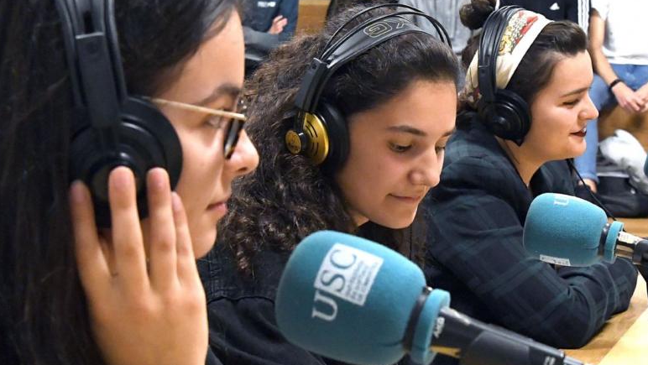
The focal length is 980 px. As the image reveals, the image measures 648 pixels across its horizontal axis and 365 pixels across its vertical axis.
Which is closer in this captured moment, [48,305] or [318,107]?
[48,305]

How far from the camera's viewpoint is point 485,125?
2.23m

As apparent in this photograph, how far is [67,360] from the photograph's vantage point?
2.87 feet

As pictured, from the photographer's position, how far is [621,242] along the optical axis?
4.20ft

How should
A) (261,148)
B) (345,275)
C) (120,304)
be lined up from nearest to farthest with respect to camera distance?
1. (345,275)
2. (120,304)
3. (261,148)

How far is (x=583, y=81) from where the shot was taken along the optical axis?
2.26 m

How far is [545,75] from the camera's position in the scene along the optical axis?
221 centimetres

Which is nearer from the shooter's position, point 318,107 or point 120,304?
point 120,304

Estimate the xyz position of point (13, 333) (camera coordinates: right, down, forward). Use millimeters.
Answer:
(-276, 134, 867)

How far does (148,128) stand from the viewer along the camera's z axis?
0.87 metres

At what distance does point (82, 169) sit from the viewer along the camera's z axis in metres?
0.85

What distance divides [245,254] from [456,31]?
12.1ft

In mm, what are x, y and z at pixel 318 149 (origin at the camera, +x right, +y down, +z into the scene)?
(-9, -52, 1548)

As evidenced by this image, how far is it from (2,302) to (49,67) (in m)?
0.21

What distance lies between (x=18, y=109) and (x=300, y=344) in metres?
0.31

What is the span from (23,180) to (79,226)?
0.06 m

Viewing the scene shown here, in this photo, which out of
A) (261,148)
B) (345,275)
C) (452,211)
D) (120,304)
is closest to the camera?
(345,275)

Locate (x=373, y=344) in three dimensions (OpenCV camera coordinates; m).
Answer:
(0.04, 0.13, 0.76)

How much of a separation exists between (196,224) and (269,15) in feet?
11.8

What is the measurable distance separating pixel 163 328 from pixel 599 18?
14.0 feet

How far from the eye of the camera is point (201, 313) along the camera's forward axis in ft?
3.09

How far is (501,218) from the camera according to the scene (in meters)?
2.06

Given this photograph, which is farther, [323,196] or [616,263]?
[616,263]
